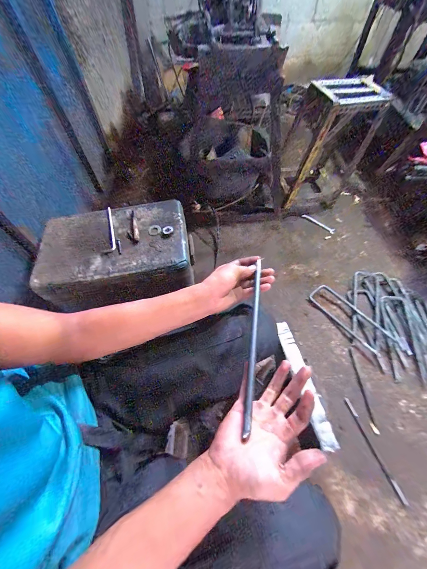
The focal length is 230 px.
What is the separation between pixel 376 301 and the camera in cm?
101.8

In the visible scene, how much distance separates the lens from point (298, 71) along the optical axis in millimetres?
2150

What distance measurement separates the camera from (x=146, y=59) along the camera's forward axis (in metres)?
1.42

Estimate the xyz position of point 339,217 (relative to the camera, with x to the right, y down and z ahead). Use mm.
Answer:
(721, -378, 1328)

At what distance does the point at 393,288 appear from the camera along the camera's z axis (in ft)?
3.42

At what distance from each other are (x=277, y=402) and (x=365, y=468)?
724 millimetres

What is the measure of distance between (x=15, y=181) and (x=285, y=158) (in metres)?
1.15

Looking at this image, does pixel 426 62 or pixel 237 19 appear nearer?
pixel 237 19

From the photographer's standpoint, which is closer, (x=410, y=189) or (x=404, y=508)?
(x=404, y=508)

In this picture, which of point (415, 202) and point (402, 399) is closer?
point (402, 399)

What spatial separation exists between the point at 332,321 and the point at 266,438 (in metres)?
0.83

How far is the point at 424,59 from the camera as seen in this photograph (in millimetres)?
1214

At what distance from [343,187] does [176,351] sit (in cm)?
136.6

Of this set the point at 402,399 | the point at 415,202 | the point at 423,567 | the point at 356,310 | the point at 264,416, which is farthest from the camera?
the point at 415,202

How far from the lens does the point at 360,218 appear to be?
4.297ft

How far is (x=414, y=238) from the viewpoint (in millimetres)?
1177

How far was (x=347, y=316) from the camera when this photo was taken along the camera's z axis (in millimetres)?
1003

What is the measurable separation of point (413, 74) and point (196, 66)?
4.201 ft

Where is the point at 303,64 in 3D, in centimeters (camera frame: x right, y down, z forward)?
(79.8, -194.9, 210.3)

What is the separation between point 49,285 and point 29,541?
64.3 centimetres

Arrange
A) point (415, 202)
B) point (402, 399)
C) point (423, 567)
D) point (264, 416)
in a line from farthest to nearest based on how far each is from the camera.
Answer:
point (415, 202) > point (402, 399) > point (423, 567) > point (264, 416)

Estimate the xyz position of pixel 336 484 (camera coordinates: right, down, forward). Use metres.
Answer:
(0.388, 0.633, 0.710)

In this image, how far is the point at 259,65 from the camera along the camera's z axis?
33.60 inches
